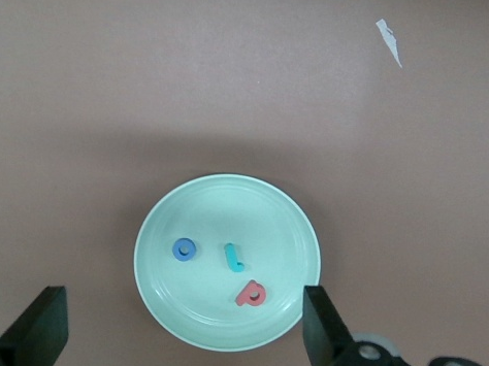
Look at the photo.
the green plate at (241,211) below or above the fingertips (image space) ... Above.
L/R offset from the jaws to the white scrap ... Right: 19.4 centimetres.
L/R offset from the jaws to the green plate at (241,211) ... Right: 4.3 centimetres.
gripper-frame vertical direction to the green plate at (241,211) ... Down.
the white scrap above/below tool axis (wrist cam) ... Up: 15.2 centimetres.
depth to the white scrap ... 41.5 centimetres.
